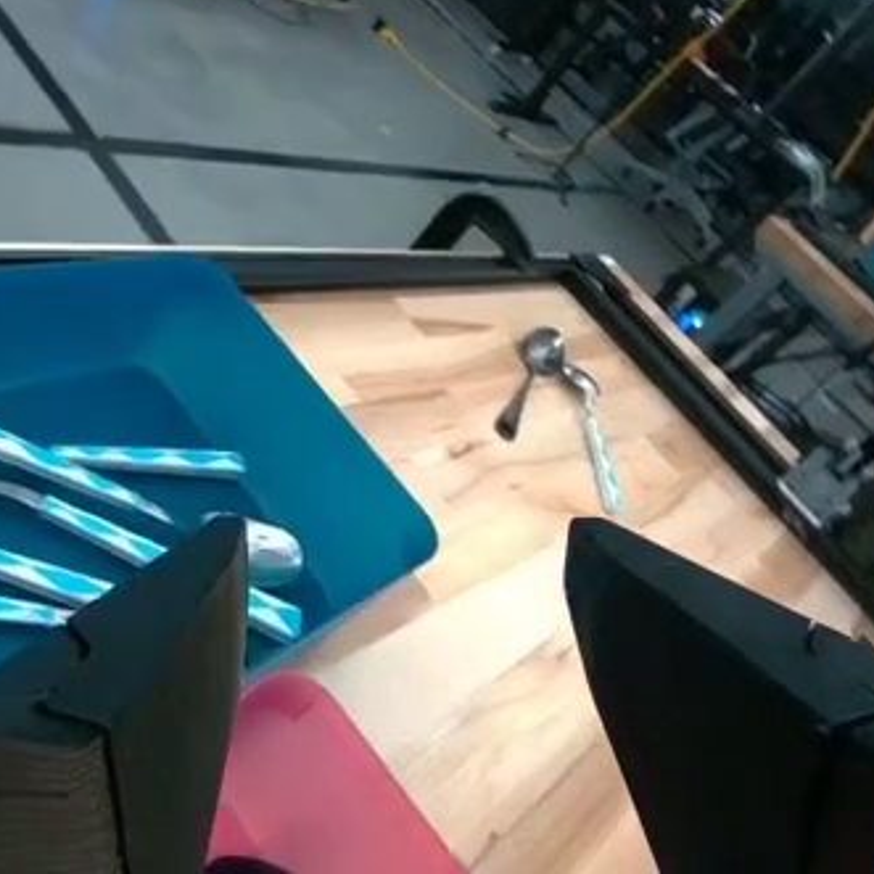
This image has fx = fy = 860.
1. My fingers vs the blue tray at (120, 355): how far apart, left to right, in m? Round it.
left by 0.11 metres
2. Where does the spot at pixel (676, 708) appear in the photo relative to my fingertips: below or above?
below
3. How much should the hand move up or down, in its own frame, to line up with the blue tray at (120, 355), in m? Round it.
down by 0.06 metres
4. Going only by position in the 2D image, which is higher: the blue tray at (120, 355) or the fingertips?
the blue tray at (120, 355)
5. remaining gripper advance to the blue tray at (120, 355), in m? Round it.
0.30 metres
